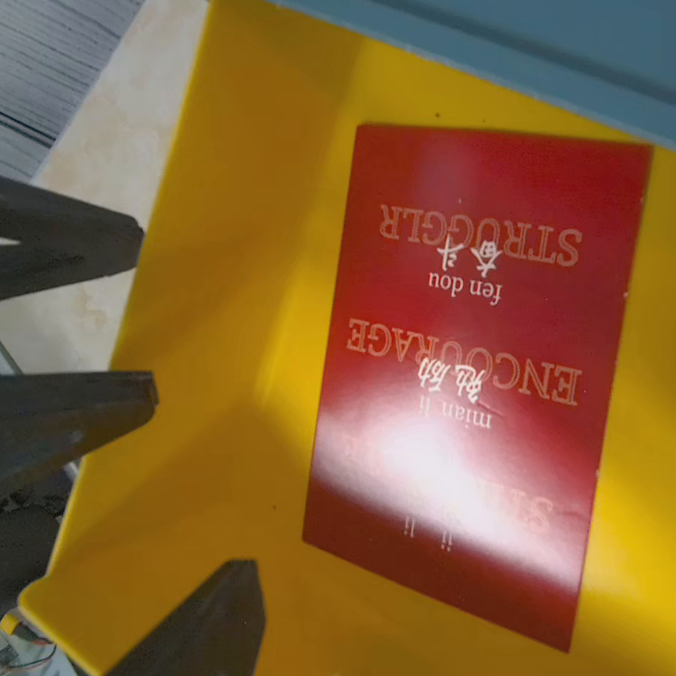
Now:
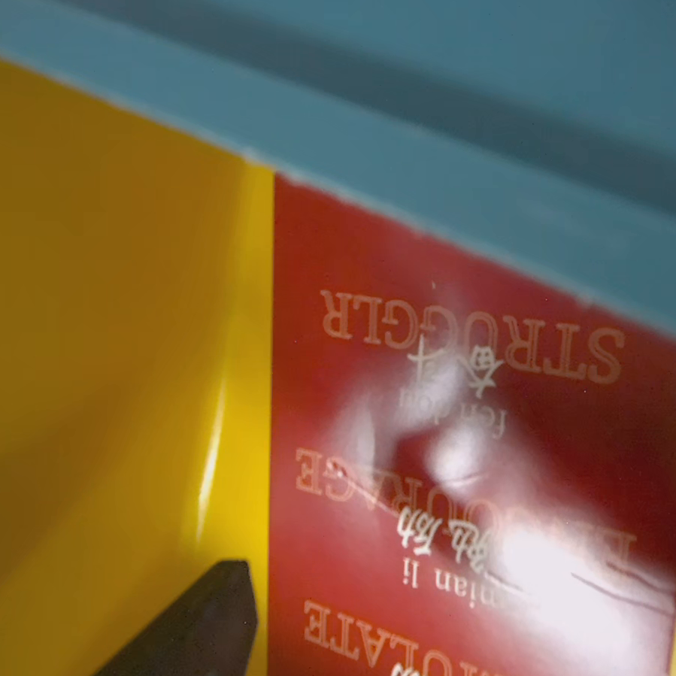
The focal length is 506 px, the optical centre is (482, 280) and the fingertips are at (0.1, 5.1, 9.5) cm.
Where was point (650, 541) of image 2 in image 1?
[591, 374]
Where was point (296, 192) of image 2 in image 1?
[371, 135]
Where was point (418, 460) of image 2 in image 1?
[437, 323]
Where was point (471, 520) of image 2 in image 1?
[471, 364]
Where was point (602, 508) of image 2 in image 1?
[561, 352]
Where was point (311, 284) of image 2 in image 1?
[374, 201]
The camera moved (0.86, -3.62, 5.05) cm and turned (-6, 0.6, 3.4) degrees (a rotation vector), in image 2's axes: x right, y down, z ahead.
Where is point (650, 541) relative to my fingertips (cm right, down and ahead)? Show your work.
Match in image 1: (591, 374)
Lens distortion: small
With the camera's turn undone = (591, 374) rotated by (6, -0.6, -3.4) degrees = (588, 314)
Shift in y = 314 − 541 = -227 px
Pixels from centre = 314 − 280 = 34 px
Depth = (focal length × move down − pixels from centre × move ahead) ÷ shift = (506 × (-3.62) − 34 × 5.05) ÷ (-227) = (-1831.72 − 171.7) ÷ (-227) = -2003.42 ÷ (-227) = 8.8 cm
Right of the camera ≈ 2.9 cm
Down from the camera ≈ 4.2 cm
From the fingertips = (right, down, depth) − fingertips = (2.9, 4.2, 8.8) − (0.1, 5.1, 9.5) = (2.8, -0.9, -0.7) cm
Would closing now pinch that exact spot? maybe
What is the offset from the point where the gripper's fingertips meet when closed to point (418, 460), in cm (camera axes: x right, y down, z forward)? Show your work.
Match in image 1: (437, 323)
Lens distortion: small
With the camera's turn undone = (437, 323) rotated by (6, -0.6, -3.4) degrees = (433, 273)
Shift in y = 273 − 460 = -187 px
Pixels from centre = 273 − 280 = -7 px
Depth = (focal length × move down − pixels from centre × move ahead) ÷ shift = (506 × (-3.62) − (-7) × 5.05) ÷ (-187) = (-1831.72 − (-35.35)) ÷ (-187) = -1796.37 ÷ (-187) = 9.6 cm
Right of the camera ≈ -1.2 cm
Down from the camera ≈ 3.2 cm
From the fingertips = (right, down, depth) − fingertips = (-1.2, 3.2, 9.6) − (0.1, 5.1, 9.5) = (-1.3, -1.9, 0.1) cm
Would closing now pinch that exact spot? maybe
